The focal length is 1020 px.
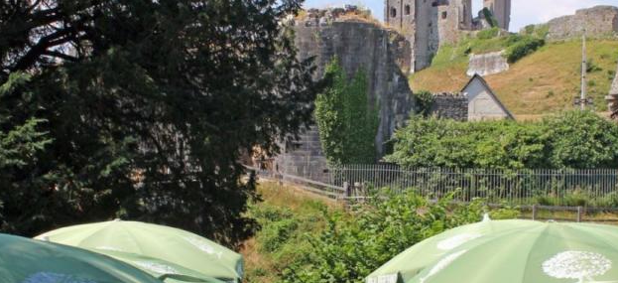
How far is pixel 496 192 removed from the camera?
31778mm

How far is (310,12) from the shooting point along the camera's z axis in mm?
38245

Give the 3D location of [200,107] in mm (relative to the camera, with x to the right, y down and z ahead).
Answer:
(-1786, -554, 17188)

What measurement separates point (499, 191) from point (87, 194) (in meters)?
18.4

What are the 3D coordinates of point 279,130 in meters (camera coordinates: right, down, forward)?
(-0.54, -0.20, 18.92)

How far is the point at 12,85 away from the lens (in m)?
15.8

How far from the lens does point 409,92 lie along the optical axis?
40025 millimetres

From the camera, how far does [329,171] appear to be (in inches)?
1351

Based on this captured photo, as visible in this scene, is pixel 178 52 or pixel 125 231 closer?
pixel 125 231

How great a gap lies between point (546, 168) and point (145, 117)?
18.8 meters

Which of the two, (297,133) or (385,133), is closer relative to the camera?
(297,133)

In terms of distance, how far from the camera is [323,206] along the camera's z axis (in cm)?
2702

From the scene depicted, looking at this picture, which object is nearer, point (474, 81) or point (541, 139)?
point (541, 139)

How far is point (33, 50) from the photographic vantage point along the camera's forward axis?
715 inches

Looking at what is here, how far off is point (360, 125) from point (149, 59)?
1965 centimetres

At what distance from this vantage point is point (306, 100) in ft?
63.9

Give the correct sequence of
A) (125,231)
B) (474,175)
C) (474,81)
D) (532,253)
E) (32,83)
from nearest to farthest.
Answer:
(532,253) → (125,231) → (32,83) → (474,175) → (474,81)

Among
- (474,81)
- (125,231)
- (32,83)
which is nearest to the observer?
(125,231)

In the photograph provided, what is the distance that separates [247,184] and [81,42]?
12.9 feet

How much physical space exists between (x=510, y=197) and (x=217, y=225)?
594 inches

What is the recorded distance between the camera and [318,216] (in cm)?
2645

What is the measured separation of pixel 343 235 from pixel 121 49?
4888mm

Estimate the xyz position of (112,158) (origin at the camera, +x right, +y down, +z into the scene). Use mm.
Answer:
(-3027, 268, 16068)
